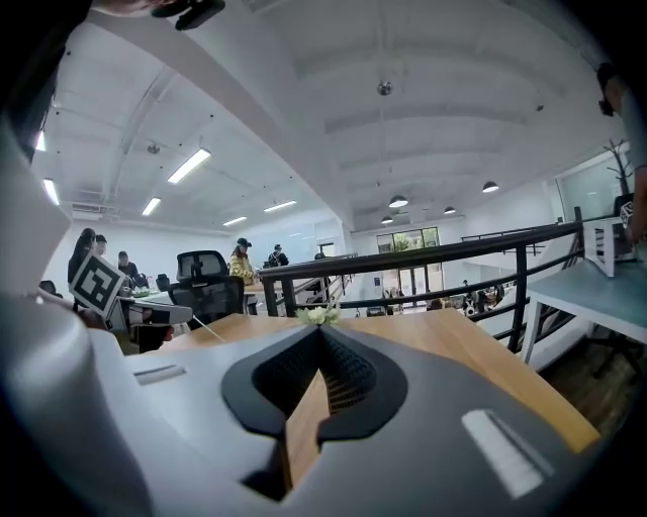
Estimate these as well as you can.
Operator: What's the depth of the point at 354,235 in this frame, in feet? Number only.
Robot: 23.0
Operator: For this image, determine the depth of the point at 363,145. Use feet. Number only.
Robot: 11.0
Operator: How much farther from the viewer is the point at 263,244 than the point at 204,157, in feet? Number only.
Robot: 13.7
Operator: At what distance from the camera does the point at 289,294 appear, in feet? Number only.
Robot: 2.8
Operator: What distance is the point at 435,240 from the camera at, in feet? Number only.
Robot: 20.2
